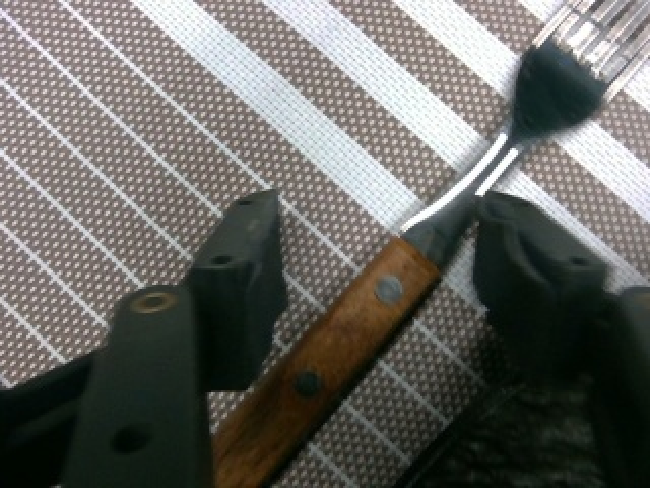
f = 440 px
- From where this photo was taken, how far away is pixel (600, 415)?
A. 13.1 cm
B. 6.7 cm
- B
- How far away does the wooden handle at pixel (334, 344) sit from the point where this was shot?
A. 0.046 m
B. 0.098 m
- B
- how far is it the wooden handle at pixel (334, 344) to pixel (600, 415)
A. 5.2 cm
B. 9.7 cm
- A
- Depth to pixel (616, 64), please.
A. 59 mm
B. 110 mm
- B
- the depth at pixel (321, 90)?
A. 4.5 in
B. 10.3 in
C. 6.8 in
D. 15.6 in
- A
